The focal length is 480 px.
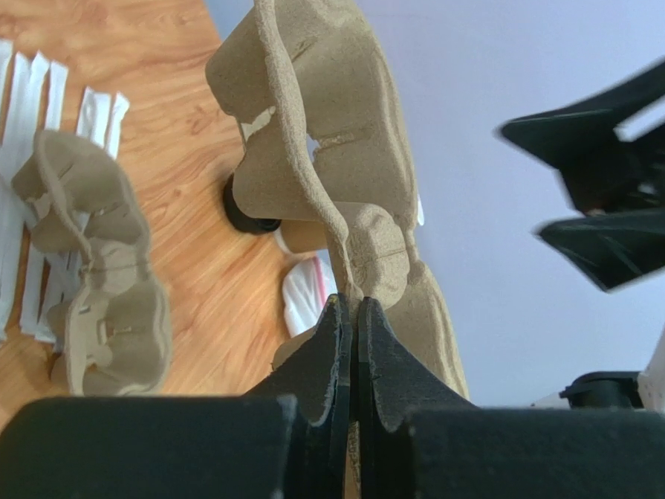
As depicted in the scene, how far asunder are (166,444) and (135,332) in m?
0.41

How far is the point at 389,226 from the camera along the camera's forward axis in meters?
0.17

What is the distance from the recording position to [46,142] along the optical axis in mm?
342

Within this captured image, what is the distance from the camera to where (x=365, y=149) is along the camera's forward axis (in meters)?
0.18

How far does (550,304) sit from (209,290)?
61.7cm

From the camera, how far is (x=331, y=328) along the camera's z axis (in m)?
0.11

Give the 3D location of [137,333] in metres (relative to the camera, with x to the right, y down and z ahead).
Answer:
(-0.160, 0.069, 0.407)

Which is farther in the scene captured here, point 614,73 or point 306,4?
point 614,73

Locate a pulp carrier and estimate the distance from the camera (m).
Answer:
(322, 121), 0.183 m

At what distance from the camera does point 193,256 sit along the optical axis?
1.786 feet

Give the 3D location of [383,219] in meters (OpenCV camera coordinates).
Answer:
(0.018, -0.011, 0.170)

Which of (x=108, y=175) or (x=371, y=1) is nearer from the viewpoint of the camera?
(x=108, y=175)

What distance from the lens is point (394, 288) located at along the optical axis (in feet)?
0.55

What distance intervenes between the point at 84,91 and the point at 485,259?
65.9 centimetres

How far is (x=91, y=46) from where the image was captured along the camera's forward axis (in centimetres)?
47.9

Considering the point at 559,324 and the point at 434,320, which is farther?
the point at 559,324

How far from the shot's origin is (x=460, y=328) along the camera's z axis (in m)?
0.93
